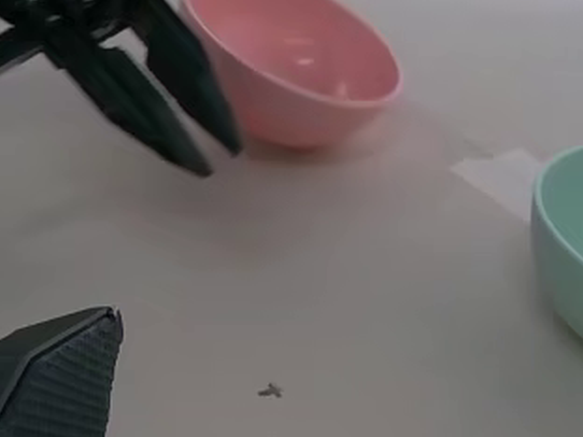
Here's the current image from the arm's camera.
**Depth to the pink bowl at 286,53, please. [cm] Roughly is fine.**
43

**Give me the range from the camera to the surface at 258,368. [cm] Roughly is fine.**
28

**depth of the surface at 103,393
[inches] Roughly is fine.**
4

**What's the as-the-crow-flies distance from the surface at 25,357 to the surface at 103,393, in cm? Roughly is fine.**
2

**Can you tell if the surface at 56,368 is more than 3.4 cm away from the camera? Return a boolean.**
true

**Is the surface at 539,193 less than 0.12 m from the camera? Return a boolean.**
false

